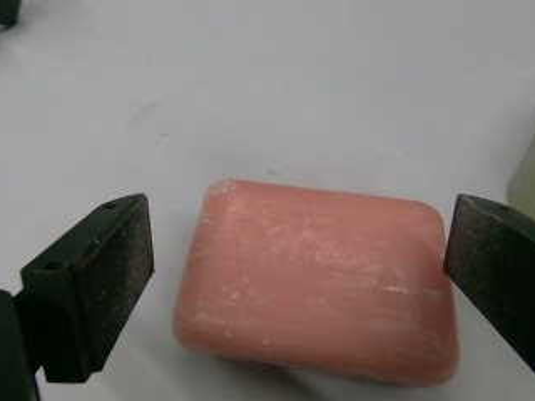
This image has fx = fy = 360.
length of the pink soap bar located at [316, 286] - 7.5 centimeters
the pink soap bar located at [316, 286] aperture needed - 5.1 centimeters
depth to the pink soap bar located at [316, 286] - 10.0 centimeters
